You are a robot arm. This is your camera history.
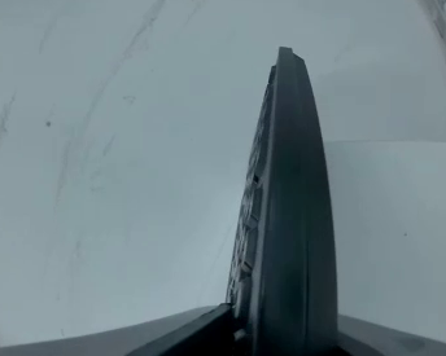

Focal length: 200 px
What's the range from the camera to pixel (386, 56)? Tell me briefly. Estimated at 0.254 m.
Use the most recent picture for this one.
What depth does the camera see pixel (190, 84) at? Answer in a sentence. The depth is 0.216 m.
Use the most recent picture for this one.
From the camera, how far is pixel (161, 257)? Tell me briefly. Roughly 0.221 m.
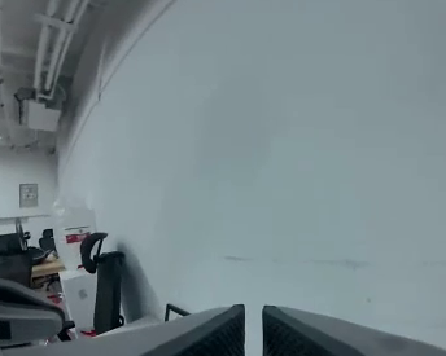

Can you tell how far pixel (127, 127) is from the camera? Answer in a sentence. It's about 0.956 m away.
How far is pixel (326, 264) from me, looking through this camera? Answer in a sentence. It's 0.297 m away.
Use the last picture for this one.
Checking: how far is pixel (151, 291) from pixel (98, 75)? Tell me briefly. 1.943 m or so.
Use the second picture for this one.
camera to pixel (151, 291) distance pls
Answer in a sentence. It's roughly 0.714 m from the lens.
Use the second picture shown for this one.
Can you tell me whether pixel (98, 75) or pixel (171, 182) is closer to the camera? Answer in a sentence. Pretty sure it's pixel (171, 182).
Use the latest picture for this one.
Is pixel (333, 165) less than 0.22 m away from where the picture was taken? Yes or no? No.
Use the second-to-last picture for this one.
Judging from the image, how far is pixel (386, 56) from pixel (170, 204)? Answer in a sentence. It comes to 0.421 m.
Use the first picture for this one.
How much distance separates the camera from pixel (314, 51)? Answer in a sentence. I'd say 0.245 m.
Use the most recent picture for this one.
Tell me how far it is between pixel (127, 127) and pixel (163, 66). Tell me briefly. Roughly 0.356 m in a straight line.
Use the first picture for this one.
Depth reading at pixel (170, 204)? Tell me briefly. About 0.220 m from the camera.
